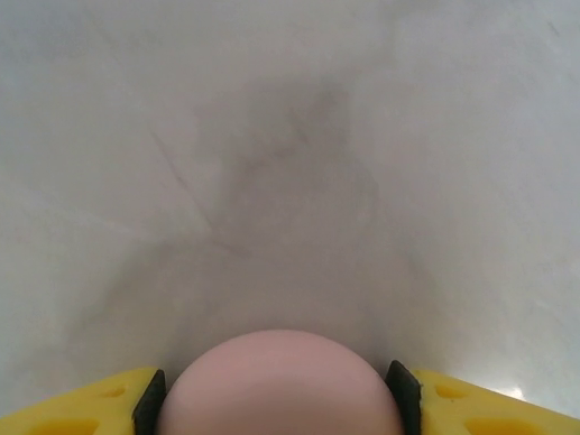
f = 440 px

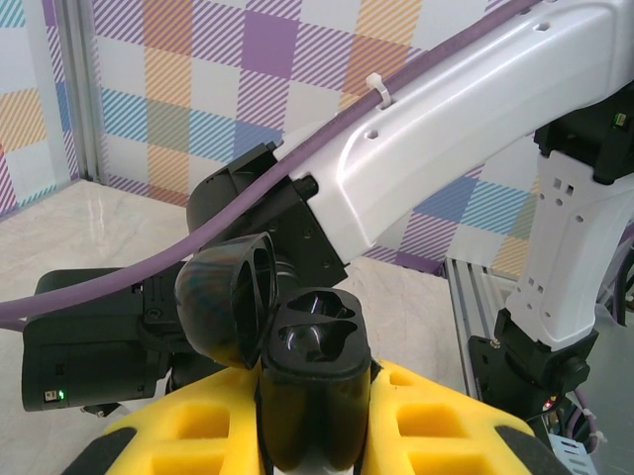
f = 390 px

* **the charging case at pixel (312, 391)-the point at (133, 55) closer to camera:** The charging case at pixel (312, 391)
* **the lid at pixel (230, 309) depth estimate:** 7.2 cm
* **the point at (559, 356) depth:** 37.7 cm
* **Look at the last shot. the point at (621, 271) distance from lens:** 61.0 cm
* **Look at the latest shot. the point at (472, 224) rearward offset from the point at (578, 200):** 43.5 cm
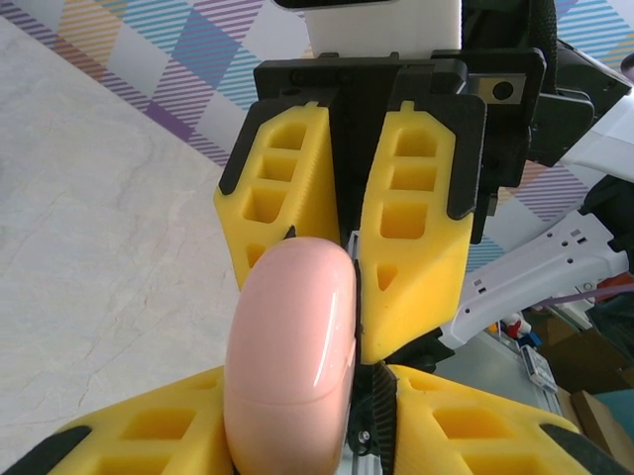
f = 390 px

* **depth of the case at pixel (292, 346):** 6.1 cm
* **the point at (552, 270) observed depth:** 39.4 cm
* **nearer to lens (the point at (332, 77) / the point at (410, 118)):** The point at (410, 118)
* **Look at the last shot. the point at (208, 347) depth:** 42.4 cm
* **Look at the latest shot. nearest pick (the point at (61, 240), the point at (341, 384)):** The point at (341, 384)
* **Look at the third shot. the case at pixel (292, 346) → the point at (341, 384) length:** 1.2 cm
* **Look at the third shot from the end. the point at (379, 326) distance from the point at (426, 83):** 5.0 cm
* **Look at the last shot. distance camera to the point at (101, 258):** 41.6 cm
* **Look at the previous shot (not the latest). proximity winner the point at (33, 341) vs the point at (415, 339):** The point at (33, 341)
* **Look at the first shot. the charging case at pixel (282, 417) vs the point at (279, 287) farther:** The point at (279, 287)
